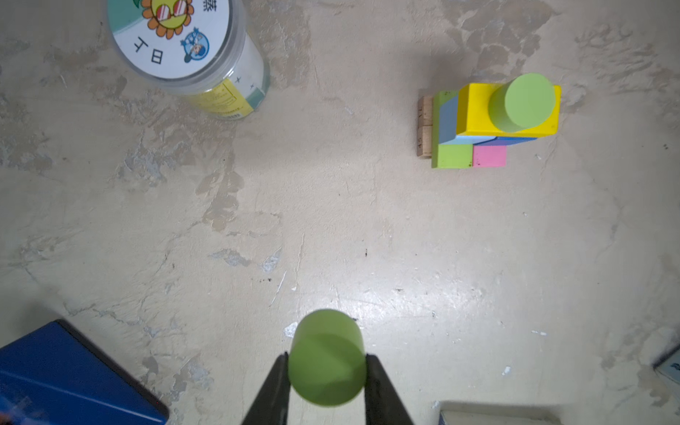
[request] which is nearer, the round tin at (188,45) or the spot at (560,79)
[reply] The round tin at (188,45).
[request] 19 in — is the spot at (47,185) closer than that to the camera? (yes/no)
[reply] Yes.
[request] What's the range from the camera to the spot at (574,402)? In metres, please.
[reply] 0.274 m.
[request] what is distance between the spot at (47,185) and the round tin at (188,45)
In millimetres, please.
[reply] 230 mm.
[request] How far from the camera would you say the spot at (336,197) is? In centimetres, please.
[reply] 24.2 cm.
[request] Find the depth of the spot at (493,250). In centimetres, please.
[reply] 25.5 cm.
